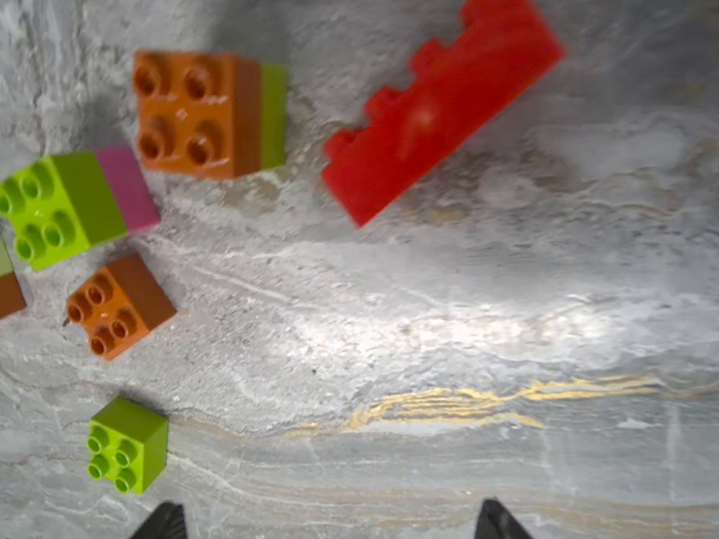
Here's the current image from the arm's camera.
Is pulling the red lego brick seen at (x=470, y=77) to the right in the photo a way to move it away from the lime green studded plastic brick seen at (x=53, y=199)?
yes
If this photo were flipped top-to-bottom, would the red lego brick seen at (x=470, y=77) be to the right or left of the lime green studded plastic brick seen at (x=53, y=199)?
right
